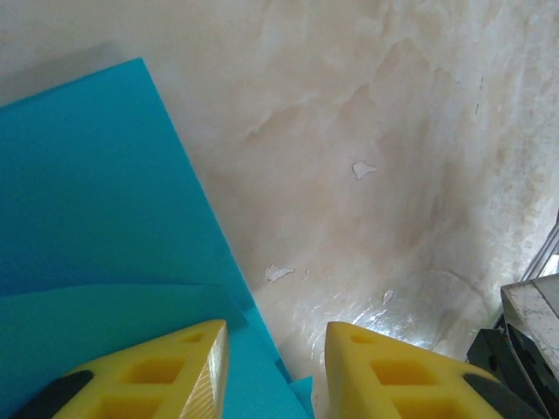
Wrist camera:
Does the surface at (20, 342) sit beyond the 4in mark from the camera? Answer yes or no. no
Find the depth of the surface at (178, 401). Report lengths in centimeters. 5.6cm
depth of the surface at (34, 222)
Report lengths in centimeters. 6.0cm
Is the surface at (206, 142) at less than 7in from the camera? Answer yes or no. yes
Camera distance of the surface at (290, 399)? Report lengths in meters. 0.120m
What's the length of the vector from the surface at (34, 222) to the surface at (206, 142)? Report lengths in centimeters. 4.1cm
